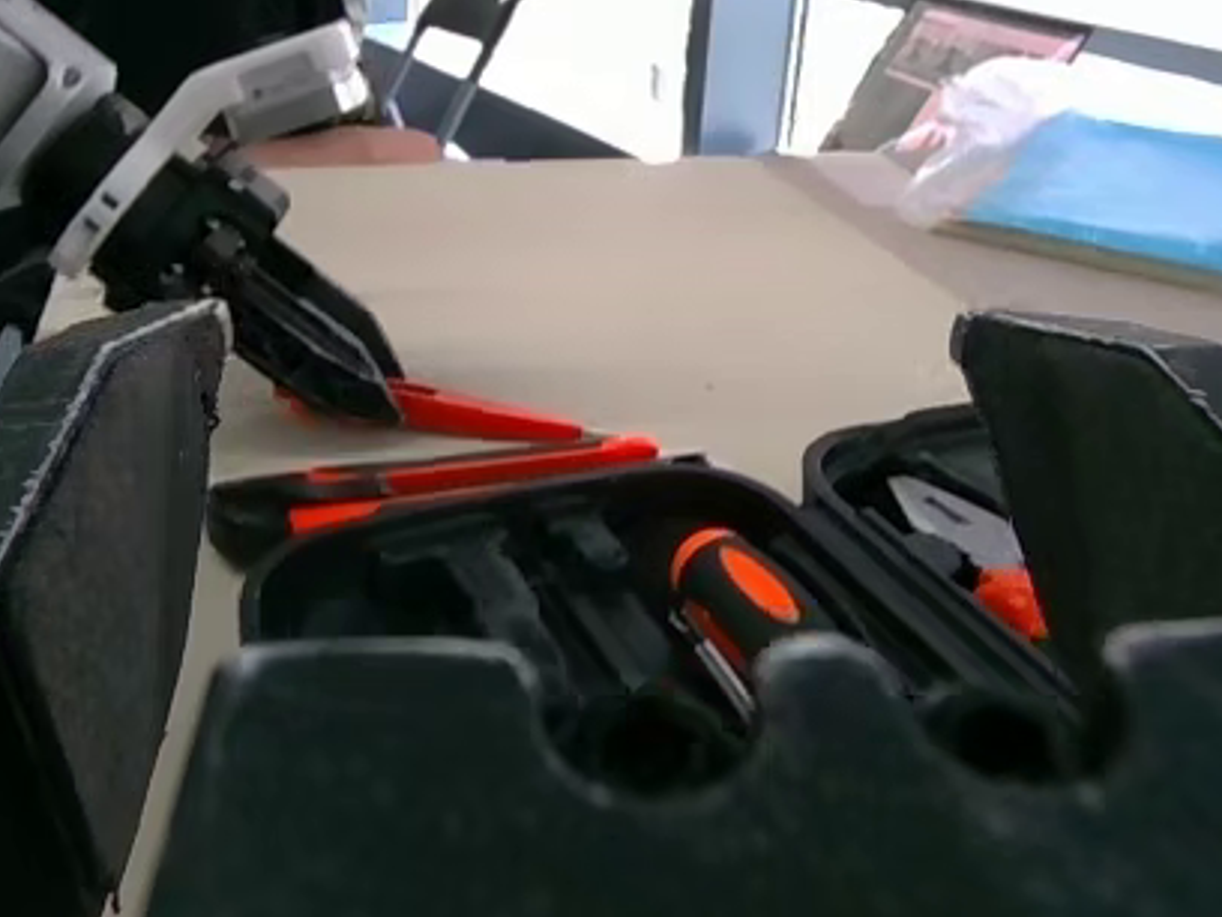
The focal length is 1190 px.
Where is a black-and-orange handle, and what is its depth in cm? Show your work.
Pixel: (741, 597)
Edges: (706, 637), (775, 567)
Apparent size = sqrt((775 - 706)**2 + (637 - 567)**2) = 98 px
Real size ~ 2.3 cm
Distance = focal length * real size / apparent size = 1190 * 2.3 / 98 = 27.9 cm
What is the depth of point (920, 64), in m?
1.049
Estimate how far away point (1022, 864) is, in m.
0.043
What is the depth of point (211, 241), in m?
0.375
